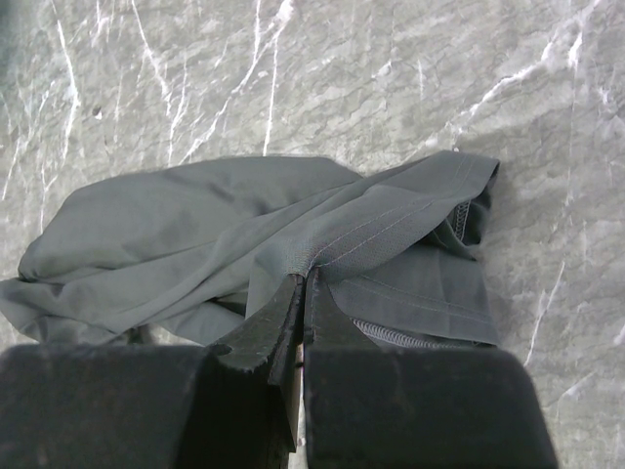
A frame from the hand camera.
- farther object (point (146,441) | point (76,180)): point (76,180)
- farther object (point (168,74) | point (478,114)): point (168,74)
- farther object (point (294,148) | point (416,189)): point (294,148)
- point (599,362) distance from viewpoint: 240 mm
